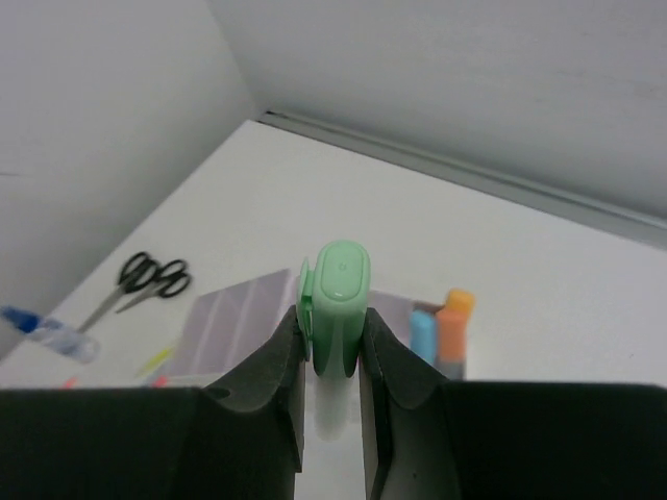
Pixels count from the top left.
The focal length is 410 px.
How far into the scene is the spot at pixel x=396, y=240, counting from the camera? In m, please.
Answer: 0.515 m
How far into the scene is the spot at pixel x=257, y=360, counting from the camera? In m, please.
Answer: 0.094 m
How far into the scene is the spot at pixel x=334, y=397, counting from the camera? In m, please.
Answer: 0.149 m
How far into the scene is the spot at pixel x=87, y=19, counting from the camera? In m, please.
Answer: 0.577 m
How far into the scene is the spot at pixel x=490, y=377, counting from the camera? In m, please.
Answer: 0.396 m
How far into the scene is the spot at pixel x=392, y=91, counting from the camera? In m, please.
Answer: 0.591 m
